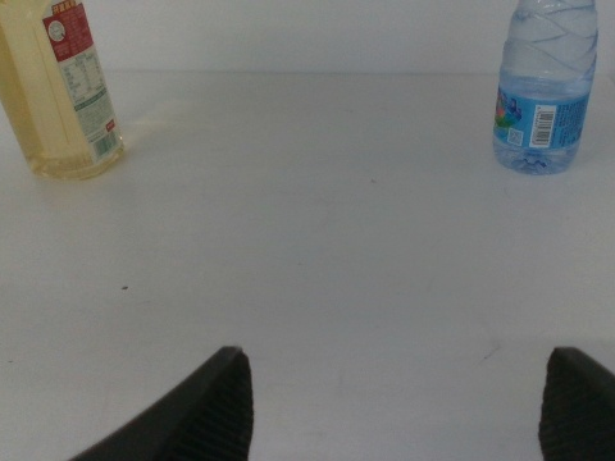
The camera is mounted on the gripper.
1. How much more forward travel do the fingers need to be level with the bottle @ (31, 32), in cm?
29.7 centimetres.
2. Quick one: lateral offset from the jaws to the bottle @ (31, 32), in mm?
Left by 226 millimetres.
